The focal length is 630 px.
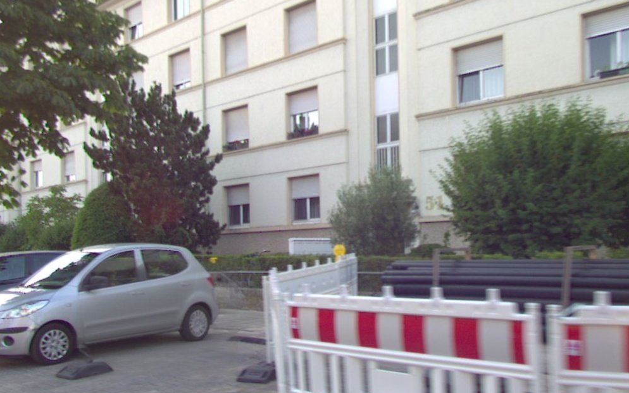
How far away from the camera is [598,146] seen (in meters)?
10.7

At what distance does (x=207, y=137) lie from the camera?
2361 cm

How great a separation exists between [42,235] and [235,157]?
9.24 m

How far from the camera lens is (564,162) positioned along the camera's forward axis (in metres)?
10.4

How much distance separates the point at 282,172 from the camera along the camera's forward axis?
2319 cm

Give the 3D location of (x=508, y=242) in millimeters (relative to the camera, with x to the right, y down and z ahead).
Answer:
(3438, 782, 11051)

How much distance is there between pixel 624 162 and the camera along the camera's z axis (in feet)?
35.6

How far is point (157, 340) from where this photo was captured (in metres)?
8.50

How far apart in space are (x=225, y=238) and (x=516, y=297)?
18.3 meters

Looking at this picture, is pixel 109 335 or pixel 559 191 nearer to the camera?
pixel 109 335

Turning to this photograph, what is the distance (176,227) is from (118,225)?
6.40ft

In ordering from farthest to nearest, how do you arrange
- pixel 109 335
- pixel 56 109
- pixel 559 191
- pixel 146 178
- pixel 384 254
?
pixel 146 178
pixel 384 254
pixel 559 191
pixel 56 109
pixel 109 335

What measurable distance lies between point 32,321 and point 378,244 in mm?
7236

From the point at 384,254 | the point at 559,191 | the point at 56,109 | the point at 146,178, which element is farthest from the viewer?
the point at 146,178

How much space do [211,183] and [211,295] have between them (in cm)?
1386

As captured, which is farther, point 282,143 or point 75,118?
point 282,143

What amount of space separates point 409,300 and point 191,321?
127 inches

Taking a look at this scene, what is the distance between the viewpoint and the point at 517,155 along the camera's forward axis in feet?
35.3

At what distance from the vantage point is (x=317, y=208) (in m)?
22.9

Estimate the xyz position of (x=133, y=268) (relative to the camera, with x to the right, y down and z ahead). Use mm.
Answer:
(-2668, 1048, 9380)

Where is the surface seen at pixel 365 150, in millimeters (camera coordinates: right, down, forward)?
(1685, -1468, 20843)

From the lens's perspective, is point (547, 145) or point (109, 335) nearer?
point (109, 335)

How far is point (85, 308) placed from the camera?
7734mm
